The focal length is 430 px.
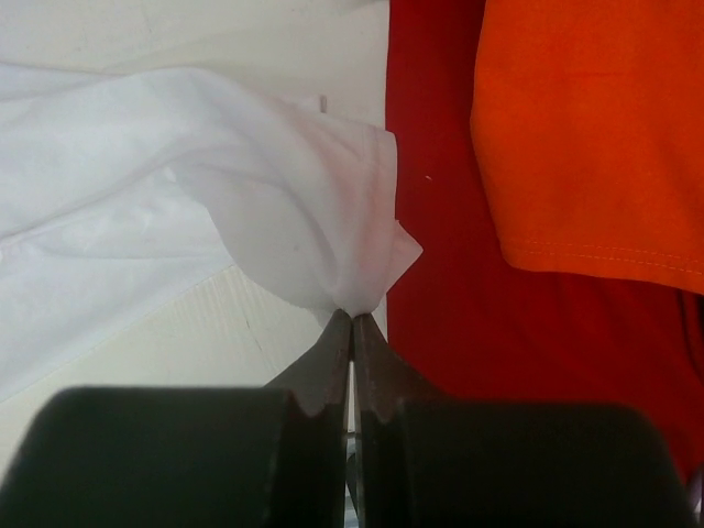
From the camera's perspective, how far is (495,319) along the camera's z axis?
0.259 meters

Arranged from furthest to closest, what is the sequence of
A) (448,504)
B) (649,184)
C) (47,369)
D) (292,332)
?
(47,369), (292,332), (649,184), (448,504)

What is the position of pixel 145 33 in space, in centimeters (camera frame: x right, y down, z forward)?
(-13.3, -15.1, 27.2)

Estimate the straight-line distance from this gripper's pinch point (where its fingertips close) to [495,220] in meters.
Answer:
0.133

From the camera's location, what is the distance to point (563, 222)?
0.228 metres

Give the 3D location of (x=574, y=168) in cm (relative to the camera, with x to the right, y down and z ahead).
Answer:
(11.2, -5.1, 21.6)

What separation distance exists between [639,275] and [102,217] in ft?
1.091

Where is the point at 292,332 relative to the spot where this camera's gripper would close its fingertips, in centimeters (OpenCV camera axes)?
(-3.9, 2.4, 13.4)

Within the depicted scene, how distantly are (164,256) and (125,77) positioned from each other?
11.7cm

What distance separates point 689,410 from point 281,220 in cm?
26.3

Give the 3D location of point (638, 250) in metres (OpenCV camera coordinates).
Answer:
(0.152, -0.010, 0.227)

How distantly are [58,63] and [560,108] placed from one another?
312mm

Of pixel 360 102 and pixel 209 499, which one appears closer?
pixel 209 499

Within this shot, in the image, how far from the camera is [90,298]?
0.993 ft

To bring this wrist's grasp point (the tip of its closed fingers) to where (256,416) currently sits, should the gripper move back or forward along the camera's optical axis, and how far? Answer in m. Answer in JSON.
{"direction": "back", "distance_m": 0.117}

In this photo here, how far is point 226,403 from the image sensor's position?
1.30 inches

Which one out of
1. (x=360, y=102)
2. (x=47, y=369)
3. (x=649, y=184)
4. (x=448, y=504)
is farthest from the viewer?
(x=47, y=369)

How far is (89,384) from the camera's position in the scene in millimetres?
314

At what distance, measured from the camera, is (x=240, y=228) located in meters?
0.270

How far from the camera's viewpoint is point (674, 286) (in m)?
0.230

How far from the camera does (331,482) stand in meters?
0.062

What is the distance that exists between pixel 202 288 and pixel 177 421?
271 millimetres

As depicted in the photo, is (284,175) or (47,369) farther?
(47,369)

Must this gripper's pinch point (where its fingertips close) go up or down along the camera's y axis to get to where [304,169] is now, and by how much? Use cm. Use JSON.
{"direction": "up", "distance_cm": 7.4}

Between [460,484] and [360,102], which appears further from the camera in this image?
[360,102]

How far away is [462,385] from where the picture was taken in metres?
0.268

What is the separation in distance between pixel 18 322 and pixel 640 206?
415mm
